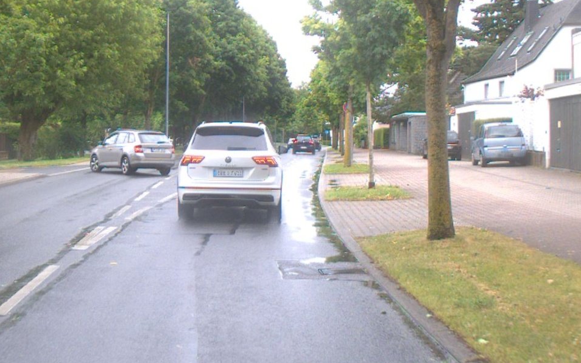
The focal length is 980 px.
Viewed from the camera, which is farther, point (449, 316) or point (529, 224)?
point (529, 224)

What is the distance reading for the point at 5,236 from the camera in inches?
537

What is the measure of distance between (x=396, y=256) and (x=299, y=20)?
2774 cm

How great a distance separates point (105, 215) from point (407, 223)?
5.17 meters

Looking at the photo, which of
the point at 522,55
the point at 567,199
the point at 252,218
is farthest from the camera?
the point at 522,55

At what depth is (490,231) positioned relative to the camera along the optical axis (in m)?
13.0

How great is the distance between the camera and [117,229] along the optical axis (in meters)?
14.7

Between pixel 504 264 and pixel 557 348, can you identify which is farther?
pixel 504 264

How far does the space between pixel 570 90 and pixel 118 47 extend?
2649 cm

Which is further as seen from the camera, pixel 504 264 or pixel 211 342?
pixel 504 264

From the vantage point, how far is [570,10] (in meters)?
70.0

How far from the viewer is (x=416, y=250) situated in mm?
11839

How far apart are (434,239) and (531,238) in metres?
1.32

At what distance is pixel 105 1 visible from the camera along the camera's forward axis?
4873 centimetres

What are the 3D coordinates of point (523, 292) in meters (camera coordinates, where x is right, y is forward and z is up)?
(2.02, 8.89, -0.92)

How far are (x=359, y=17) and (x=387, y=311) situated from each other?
16406 mm

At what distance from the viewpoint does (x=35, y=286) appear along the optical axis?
9.13 metres

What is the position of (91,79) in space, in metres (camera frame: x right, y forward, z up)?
(-10.72, 52.28, 5.23)

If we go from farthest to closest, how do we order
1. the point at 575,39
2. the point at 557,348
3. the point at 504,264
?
the point at 575,39
the point at 504,264
the point at 557,348

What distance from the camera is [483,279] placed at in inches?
380

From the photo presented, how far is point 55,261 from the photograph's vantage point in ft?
36.0

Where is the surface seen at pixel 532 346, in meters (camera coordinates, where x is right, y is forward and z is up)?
(1.64, 6.98, -1.07)

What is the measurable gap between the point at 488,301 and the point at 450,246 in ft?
10.7
